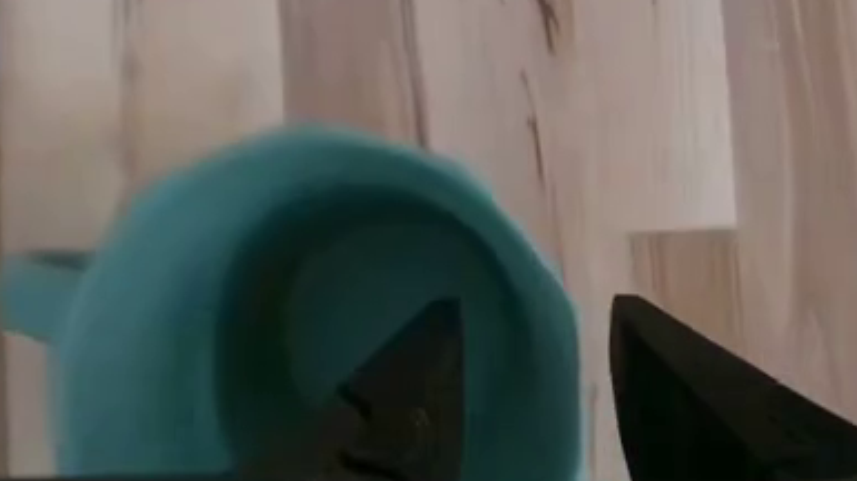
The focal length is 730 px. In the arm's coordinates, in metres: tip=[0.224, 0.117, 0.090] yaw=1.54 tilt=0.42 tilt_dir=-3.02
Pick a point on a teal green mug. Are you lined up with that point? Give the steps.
Teal green mug: at (363, 257)
Going straight down, the gripper lands at: (535, 290)
Offset right in the picture ≈ -0.044 m
Offset up in the picture ≈ 0.010 m
Picture right, in the arm's axes = (cos(yaw), sin(yaw)) = (cos(1.54), sin(1.54)) = (0.031, 1.000)
Picture up, in the arm's axes = (-sin(yaw), cos(yaw)) = (-1.000, 0.031)
Move = offset right · picture right + offset up · picture up = -0.044 · (0.031, 1.000) + 0.010 · (-1.000, 0.031) = (-0.011, -0.044) m
Target = tip + move = (0.224, 0.117) + (-0.011, -0.044) = (0.213, 0.073) m
Distance to move = √((-0.011)² + (-0.044)²) = 0.045 m
Lined up (within 0.02 m)? 0.045 ≥ 0.02, so no
